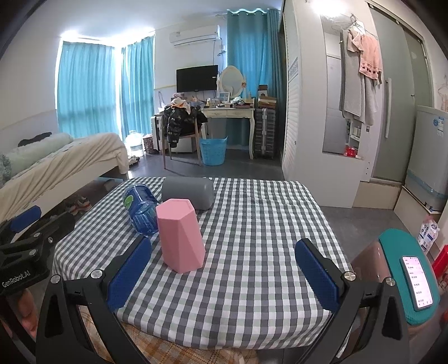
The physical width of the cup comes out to 0.056 m.
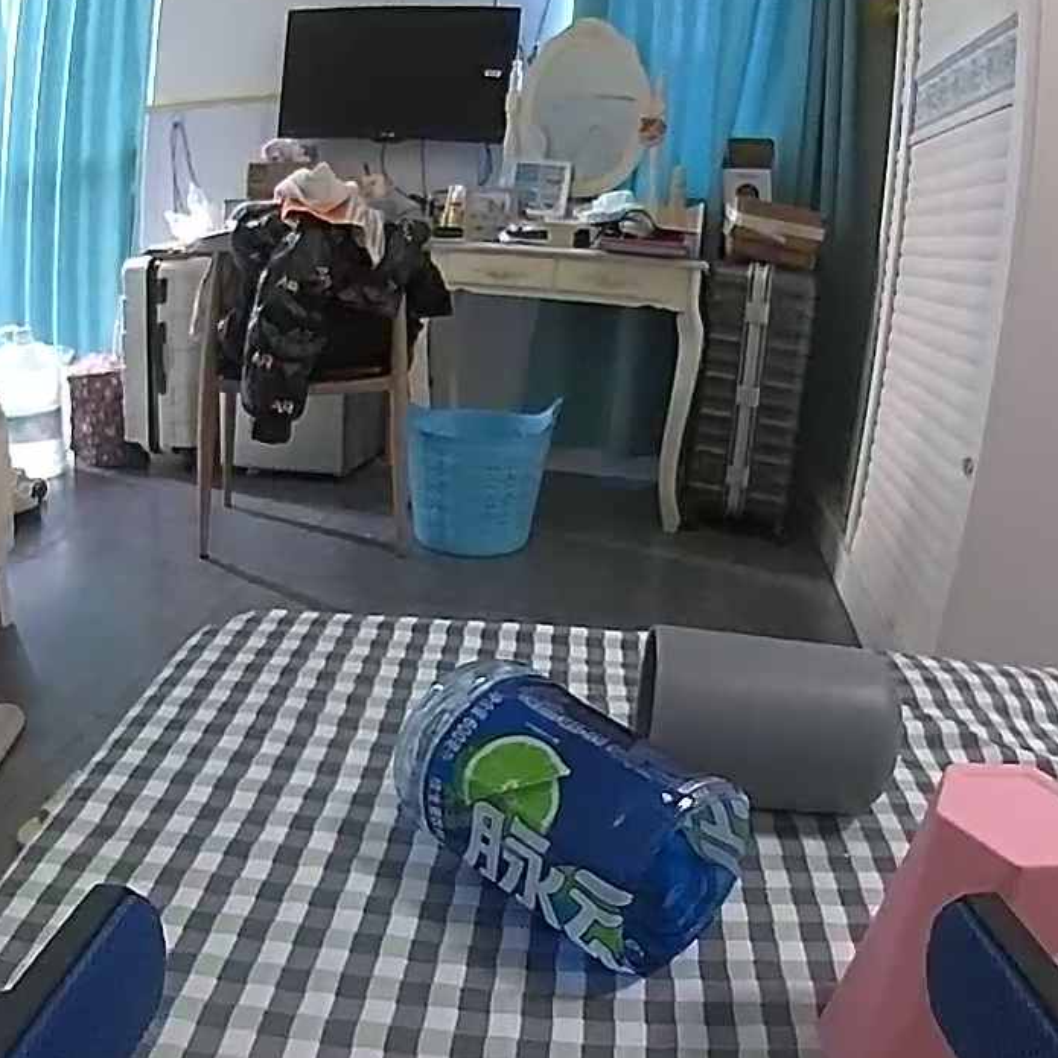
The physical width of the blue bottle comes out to 0.066 m.
